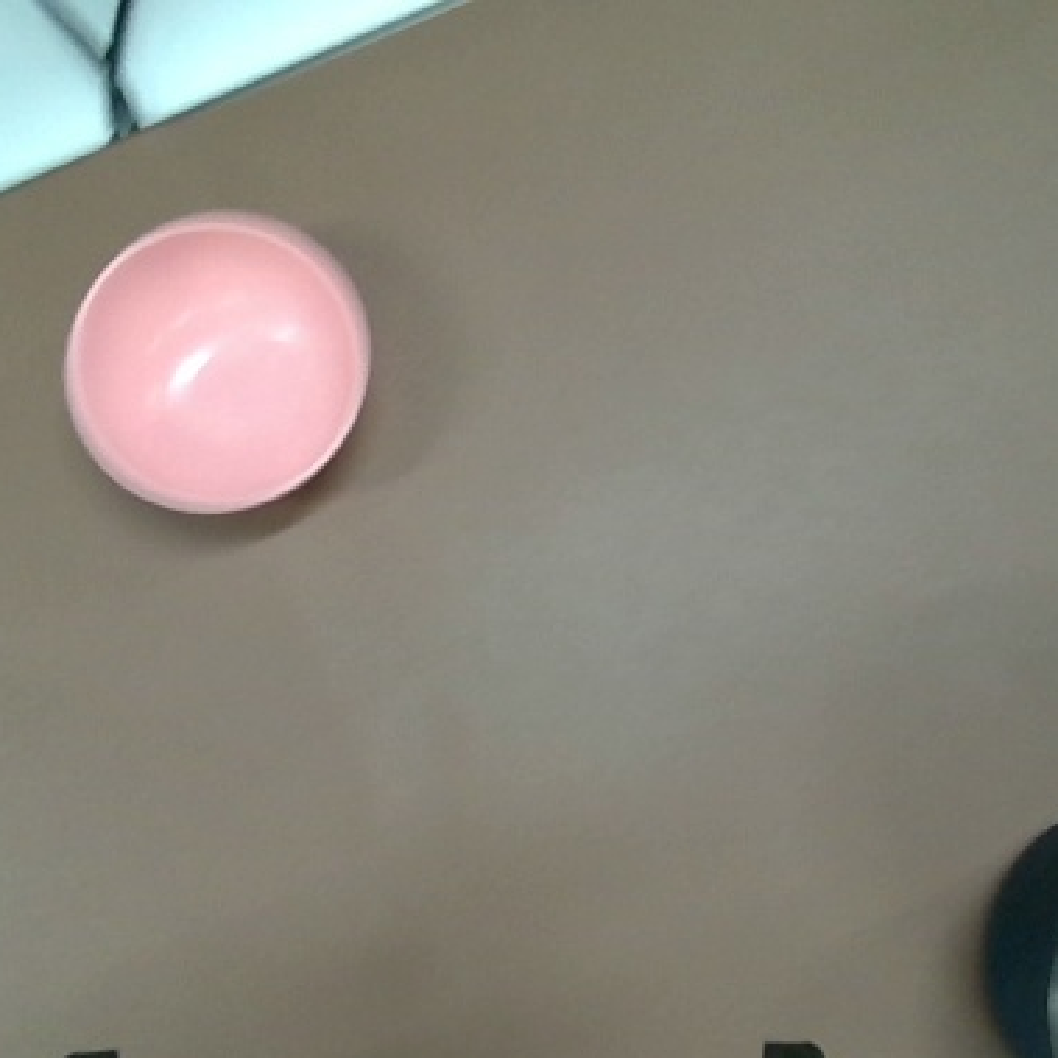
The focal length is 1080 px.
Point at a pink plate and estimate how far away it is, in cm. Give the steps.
Position in the image: (216, 361)
Opposite edges: (108, 471), (326, 254)
Size in the image = sqrt((326 - 108)^2 + (471 - 254)^2) = 308 px
Physical size ≈ 14.7 cm
Distance = focal length * physical size / size in the image = 1080 * 14.7 / 308 = 51.5 cm
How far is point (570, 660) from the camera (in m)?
0.533
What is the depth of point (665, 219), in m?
0.541
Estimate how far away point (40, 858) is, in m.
0.538
